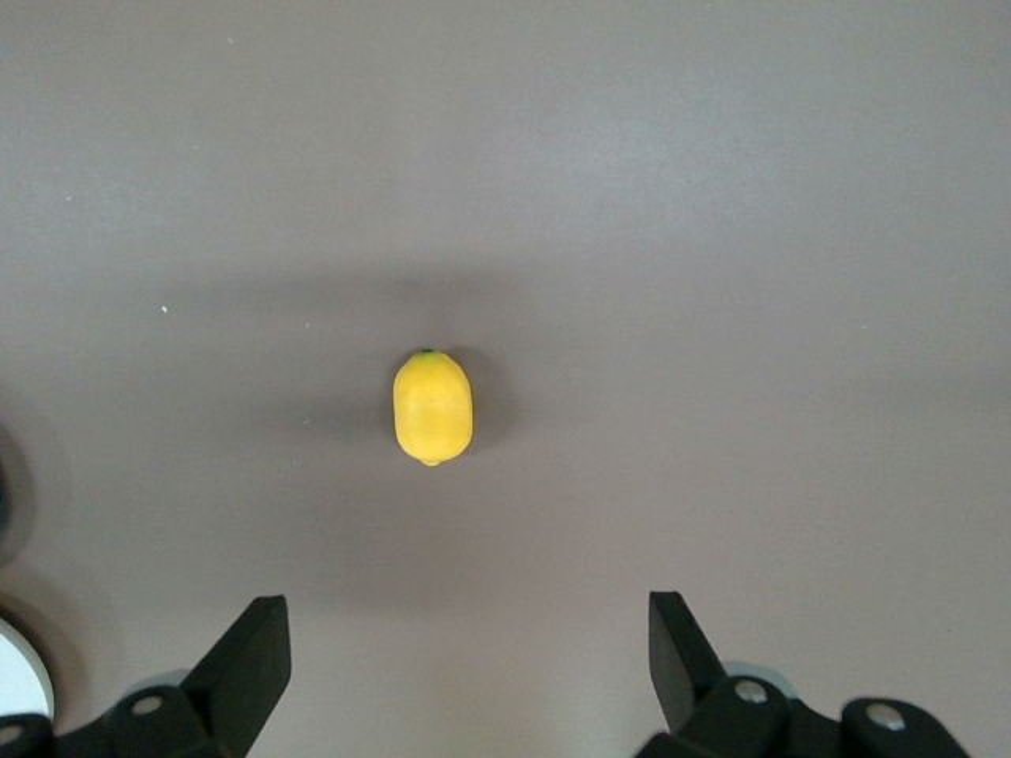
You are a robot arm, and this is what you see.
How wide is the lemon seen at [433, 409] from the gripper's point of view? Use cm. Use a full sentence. The estimated width of the lemon seen at [433, 409] is 5.8 centimeters.
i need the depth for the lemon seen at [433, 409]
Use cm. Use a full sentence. The distance from the camera to the lemon seen at [433, 409] is 44.7 centimeters.
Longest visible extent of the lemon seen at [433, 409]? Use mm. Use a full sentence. Based on the photo, the length of the lemon seen at [433, 409] is estimated at 86 millimeters.
